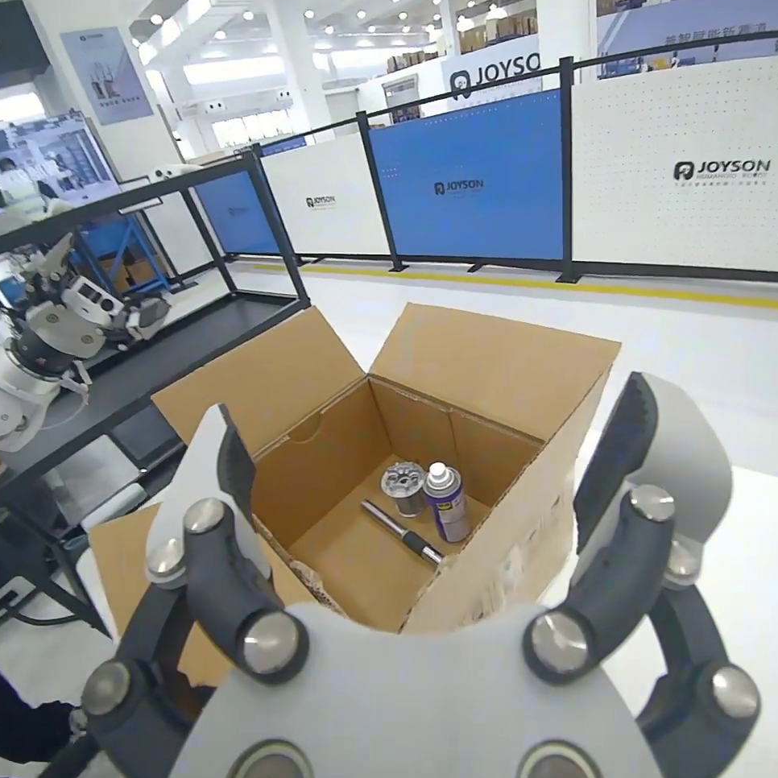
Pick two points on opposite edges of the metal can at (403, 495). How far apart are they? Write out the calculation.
Actual span ≈ 6.6 cm
Opposite edges: (402, 462), (404, 516)
Apparent span = √((404 − 402)² + (516 − 462)²) = 54 px
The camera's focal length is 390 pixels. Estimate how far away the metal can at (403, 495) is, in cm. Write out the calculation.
Depth = focal length × actual span / apparent span = 390 × 6.6 / 54 = 47.7 cm
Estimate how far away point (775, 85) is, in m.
1.554
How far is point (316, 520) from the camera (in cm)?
52.6
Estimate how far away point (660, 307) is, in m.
2.036
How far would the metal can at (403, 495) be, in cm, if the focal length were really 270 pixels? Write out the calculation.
Depth = focal length × actual span / apparent span = 270 × 6.6 / 54 = 33.0 cm
